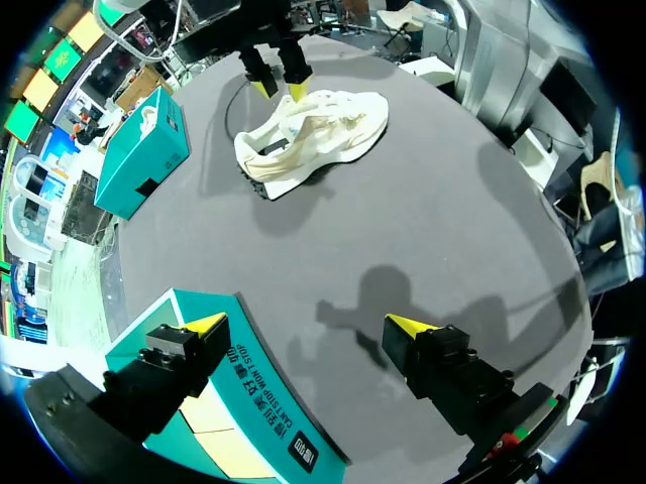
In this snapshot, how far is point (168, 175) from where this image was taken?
464mm

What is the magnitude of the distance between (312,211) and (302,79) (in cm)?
20.4

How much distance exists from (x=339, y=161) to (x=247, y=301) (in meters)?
0.28

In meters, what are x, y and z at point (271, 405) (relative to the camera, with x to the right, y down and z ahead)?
(-0.057, 0.210, 0.209)

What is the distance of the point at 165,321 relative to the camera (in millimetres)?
201

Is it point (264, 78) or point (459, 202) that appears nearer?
point (264, 78)

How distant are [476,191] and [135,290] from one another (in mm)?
778

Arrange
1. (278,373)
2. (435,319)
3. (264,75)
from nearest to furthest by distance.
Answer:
1. (264,75)
2. (435,319)
3. (278,373)

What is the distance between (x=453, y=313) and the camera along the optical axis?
25.2 cm

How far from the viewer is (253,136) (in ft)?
1.01

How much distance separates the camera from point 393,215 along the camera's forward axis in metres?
0.31

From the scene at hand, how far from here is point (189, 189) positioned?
424 millimetres

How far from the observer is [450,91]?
64.4 centimetres

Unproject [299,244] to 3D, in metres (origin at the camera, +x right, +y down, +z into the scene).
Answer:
(-0.026, 0.005, 0.331)

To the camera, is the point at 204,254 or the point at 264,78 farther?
the point at 204,254

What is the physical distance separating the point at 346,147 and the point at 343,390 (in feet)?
1.25

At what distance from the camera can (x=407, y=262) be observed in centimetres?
28.8

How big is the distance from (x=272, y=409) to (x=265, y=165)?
1.110ft

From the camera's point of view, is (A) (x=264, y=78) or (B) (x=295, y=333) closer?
(A) (x=264, y=78)

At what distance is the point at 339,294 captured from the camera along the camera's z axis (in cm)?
29.8

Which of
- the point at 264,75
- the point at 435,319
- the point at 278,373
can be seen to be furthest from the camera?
the point at 278,373

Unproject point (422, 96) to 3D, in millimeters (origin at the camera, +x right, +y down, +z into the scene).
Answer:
(245, -334, 363)

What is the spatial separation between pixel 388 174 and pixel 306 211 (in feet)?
0.49
